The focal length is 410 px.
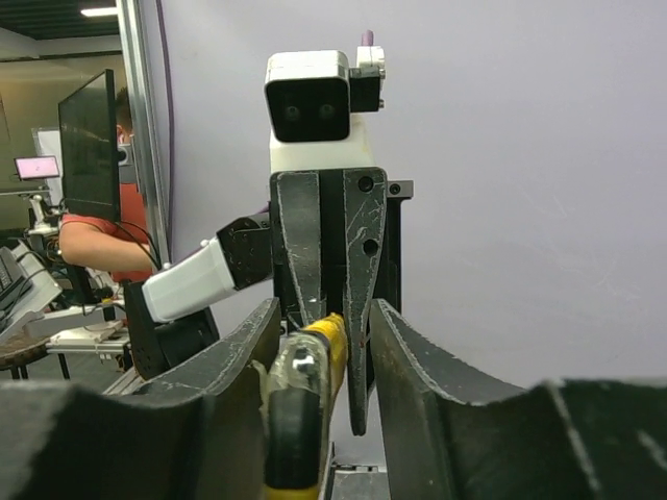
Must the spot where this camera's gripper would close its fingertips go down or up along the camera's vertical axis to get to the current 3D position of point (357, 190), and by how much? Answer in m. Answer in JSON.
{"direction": "up", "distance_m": 0.051}

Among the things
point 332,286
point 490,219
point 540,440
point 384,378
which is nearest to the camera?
point 540,440

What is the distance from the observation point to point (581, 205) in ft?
2.168

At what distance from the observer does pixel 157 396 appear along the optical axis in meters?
0.067

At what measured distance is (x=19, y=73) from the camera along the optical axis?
3.987 meters

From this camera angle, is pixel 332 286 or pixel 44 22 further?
pixel 44 22

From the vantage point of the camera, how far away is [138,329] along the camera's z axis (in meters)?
0.487

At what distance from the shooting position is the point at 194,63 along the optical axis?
0.665 m

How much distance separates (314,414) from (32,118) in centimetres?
517.4

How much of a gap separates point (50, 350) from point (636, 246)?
1.560 metres

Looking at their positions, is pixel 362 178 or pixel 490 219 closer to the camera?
pixel 362 178

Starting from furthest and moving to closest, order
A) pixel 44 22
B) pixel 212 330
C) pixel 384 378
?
pixel 44 22 > pixel 212 330 > pixel 384 378

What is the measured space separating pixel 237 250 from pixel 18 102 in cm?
501.3

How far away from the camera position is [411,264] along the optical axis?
0.713 metres

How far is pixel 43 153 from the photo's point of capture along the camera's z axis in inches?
147.13

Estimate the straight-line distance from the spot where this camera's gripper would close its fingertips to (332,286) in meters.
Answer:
0.045

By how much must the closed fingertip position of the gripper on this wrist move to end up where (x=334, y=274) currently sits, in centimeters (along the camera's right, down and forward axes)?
(0.3, -1.0, 4.7)

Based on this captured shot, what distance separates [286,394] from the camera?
0.074 m

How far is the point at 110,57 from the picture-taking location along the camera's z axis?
3950 mm

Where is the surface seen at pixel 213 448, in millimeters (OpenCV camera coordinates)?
(-18, 30, 61)

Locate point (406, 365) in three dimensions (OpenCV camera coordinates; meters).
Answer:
(0.016, 0.024, 0.087)

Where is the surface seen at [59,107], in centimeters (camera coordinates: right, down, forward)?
(-48.2, -25.5, 71.5)

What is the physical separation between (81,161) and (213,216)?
8.63 inches

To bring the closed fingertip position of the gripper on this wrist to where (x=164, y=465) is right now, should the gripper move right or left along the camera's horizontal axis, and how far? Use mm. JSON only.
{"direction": "left", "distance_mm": 19}

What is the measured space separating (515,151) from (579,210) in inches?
5.77

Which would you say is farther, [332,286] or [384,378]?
[332,286]
